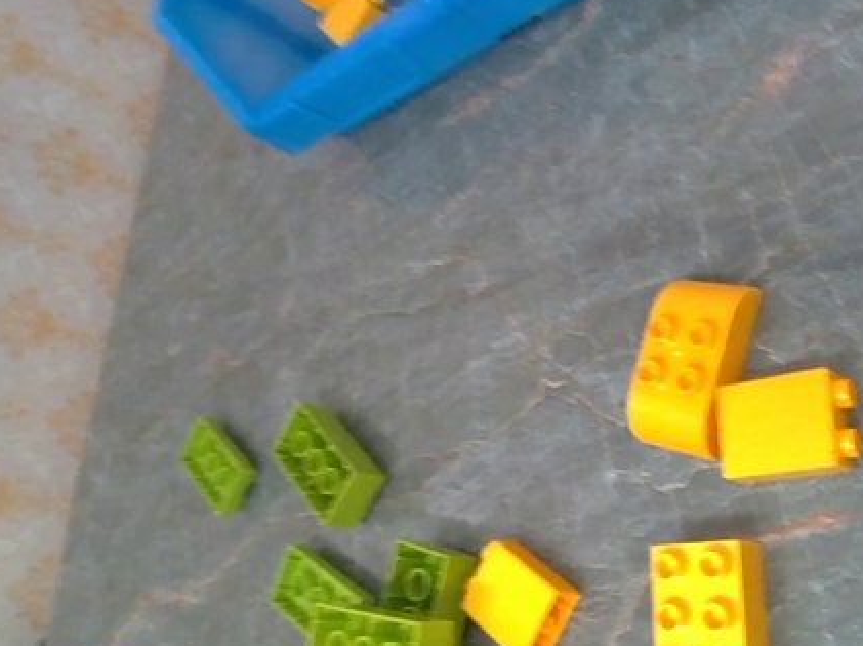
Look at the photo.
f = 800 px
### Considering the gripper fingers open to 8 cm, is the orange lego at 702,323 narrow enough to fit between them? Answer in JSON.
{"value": true}

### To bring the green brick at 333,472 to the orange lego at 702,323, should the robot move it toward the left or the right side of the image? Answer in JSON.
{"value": "right"}

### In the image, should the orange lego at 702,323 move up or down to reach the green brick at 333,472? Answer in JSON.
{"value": "down"}

